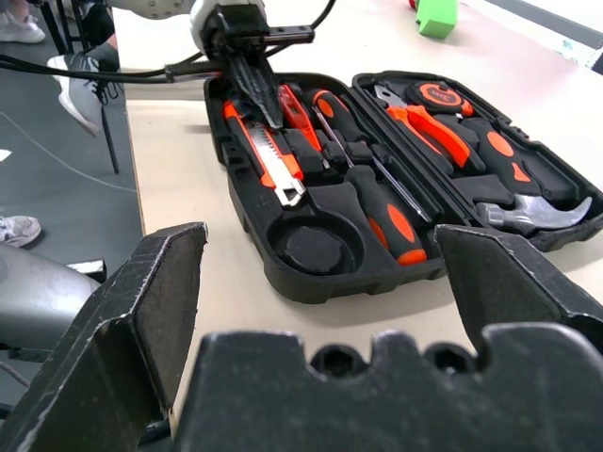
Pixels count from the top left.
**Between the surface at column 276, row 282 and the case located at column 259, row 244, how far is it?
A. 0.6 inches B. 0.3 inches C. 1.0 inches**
C. 1.0 inches

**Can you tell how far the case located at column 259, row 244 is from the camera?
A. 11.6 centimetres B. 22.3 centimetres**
B. 22.3 centimetres

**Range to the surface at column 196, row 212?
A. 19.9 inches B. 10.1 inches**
B. 10.1 inches

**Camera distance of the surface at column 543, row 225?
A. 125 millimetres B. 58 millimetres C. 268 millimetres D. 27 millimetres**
C. 268 millimetres

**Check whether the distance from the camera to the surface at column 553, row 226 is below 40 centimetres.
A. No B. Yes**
B. Yes

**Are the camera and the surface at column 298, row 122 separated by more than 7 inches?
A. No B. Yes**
B. Yes

